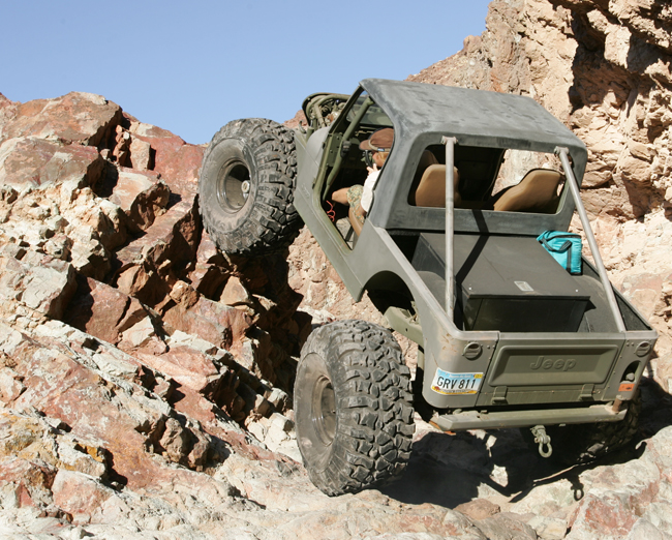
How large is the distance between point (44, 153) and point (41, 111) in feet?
3.68

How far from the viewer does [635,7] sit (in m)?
5.32

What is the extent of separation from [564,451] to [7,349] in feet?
12.8

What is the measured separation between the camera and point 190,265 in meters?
6.63

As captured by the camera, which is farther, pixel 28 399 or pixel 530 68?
pixel 530 68

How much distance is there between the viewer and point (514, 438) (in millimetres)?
6555

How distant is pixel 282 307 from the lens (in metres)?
8.29

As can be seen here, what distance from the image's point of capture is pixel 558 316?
13.4ft

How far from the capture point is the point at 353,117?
201 inches

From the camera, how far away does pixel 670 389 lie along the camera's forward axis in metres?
5.59

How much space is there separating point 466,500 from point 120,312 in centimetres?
311

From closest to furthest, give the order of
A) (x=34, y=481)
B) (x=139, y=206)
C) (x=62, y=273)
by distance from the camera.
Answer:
(x=34, y=481), (x=62, y=273), (x=139, y=206)

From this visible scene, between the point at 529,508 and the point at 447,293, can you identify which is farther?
the point at 529,508

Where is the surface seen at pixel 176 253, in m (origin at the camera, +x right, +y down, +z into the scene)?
(-1.55, -0.16, 6.55)

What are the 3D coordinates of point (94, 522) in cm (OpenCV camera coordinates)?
(-119, 124, 332)

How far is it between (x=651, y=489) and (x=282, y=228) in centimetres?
347

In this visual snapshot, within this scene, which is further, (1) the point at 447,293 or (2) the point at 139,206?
(2) the point at 139,206

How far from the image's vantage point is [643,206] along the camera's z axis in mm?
7211

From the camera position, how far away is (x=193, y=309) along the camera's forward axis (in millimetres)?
6484

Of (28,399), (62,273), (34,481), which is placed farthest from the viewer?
(62,273)

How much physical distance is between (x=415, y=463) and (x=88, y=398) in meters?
2.99

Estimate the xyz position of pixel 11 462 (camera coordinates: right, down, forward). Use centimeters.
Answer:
(-164, 97, 341)

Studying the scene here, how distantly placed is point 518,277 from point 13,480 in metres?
2.98
